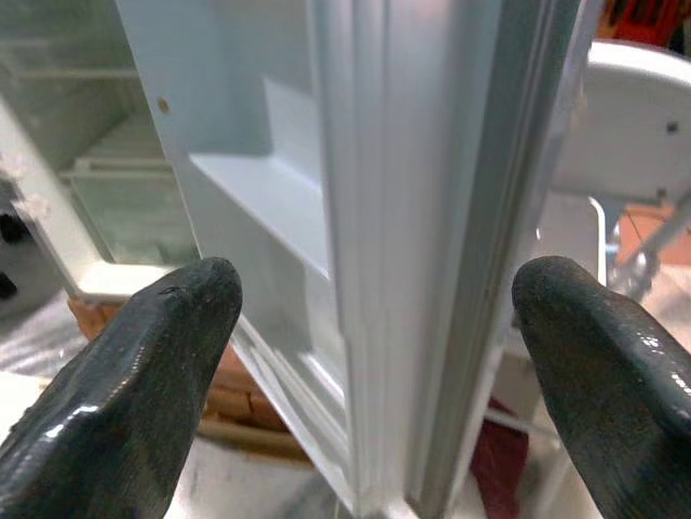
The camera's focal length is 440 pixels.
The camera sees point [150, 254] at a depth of 35.2 in.
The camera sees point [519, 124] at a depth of 7.8 in.
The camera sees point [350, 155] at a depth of 7.5 in.
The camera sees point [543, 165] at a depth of 8.4 in.
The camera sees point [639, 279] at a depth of 20.8 in.
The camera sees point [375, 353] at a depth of 11.1 in.
